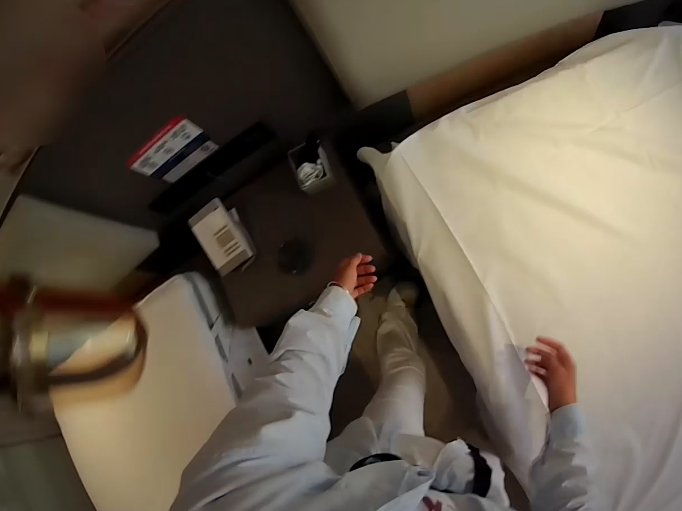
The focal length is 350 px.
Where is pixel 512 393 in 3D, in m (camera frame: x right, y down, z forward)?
(0.380, 0.316, 0.668)

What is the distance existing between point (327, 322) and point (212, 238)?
0.585 m

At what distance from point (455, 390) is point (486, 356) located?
563 mm

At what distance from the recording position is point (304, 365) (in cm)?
43.9

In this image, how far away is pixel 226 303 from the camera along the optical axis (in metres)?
1.062

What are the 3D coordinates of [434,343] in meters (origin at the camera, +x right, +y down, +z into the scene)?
(0.366, 0.350, 1.305)

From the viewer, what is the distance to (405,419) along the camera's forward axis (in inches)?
25.71

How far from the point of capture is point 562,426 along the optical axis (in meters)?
0.378

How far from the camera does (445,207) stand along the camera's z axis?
2.382 ft

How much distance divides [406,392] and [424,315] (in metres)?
0.603

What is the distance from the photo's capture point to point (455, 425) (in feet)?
3.742

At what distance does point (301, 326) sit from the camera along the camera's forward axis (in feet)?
1.601

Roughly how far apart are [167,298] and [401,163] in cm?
73.0

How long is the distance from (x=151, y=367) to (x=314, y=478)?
0.798 m

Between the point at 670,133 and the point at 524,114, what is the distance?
0.446 m

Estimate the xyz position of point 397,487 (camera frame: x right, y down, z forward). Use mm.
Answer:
(45, 207, 254)

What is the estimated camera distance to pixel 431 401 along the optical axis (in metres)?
1.284

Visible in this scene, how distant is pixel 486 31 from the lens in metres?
0.651
